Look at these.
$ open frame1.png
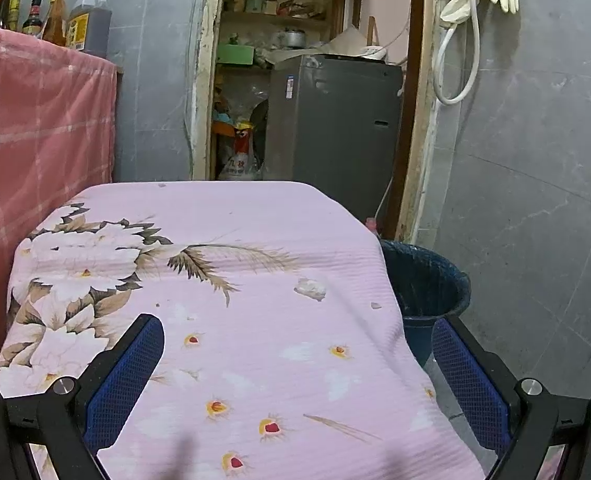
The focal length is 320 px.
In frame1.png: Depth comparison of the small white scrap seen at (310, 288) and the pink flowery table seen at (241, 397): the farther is the small white scrap.
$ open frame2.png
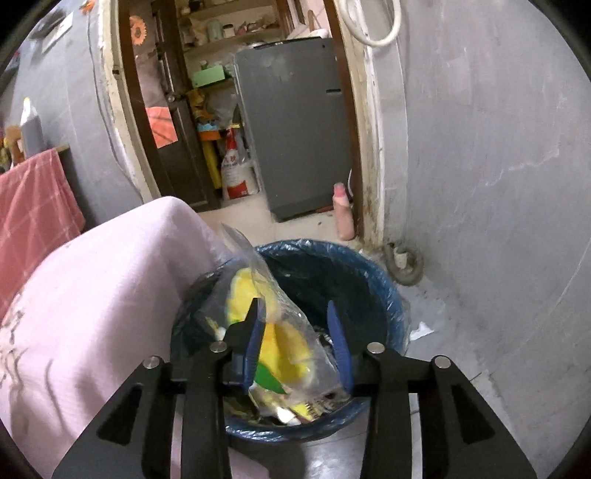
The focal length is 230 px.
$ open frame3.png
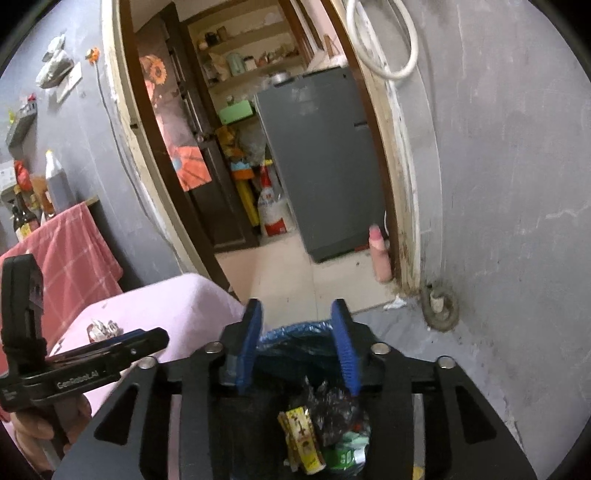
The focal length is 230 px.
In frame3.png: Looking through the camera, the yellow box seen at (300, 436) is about 0.309 meters away.
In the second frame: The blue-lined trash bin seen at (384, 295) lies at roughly 0.237 meters from the camera.
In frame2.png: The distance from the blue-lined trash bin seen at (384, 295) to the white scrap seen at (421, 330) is 0.452 meters.
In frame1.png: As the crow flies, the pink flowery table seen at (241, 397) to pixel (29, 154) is 0.401 meters.
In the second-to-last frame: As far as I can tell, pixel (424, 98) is 0.435 meters from the camera.
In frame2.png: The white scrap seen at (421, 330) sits 0.549 meters from the camera.
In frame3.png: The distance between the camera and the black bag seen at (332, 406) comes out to 0.342 meters.
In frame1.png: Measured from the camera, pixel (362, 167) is 1.367 meters away.
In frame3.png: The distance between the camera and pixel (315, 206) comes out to 0.989 meters.
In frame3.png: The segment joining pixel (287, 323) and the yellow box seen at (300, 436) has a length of 0.561 meters.
